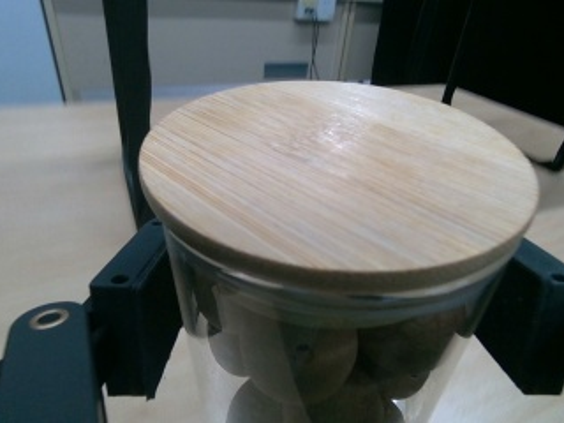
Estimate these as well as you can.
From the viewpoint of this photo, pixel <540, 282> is 7 cm away.
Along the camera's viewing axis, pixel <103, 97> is 152 cm out.
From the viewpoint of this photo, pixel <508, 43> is 135 cm away.
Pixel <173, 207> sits 6 cm from the camera.
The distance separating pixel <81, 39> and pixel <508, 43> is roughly 153 cm.
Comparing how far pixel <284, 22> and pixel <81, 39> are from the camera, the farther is pixel <284, 22>.
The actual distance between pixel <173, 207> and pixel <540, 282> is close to 7 cm.
